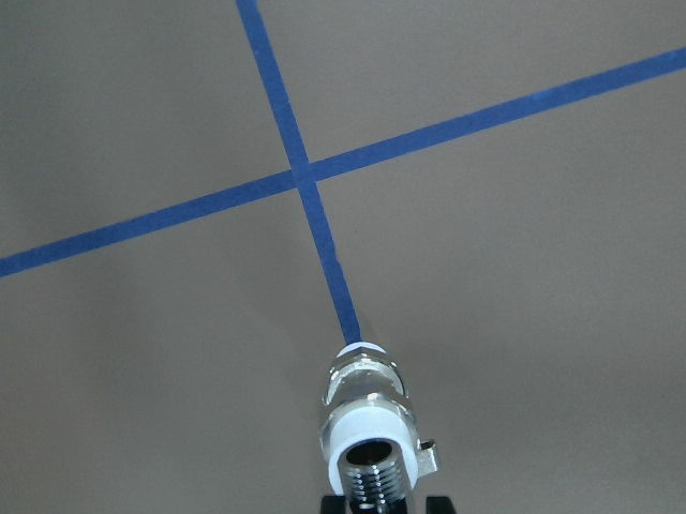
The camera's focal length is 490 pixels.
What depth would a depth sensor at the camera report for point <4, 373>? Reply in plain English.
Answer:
About 28.3cm from the camera.
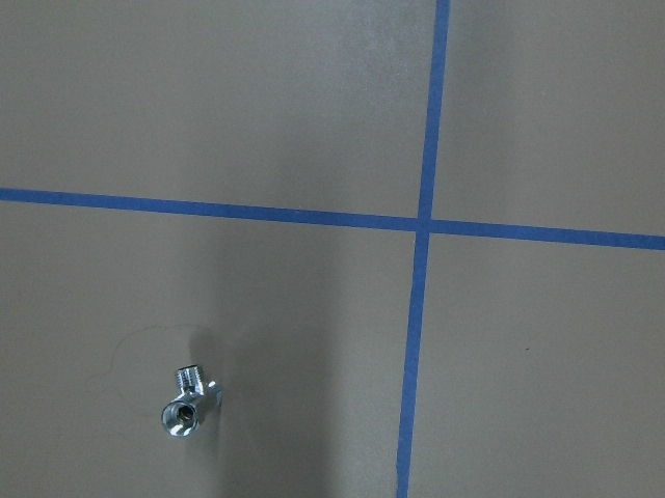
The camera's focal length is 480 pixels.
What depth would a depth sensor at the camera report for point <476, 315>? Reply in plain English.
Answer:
About 35.2cm from the camera.
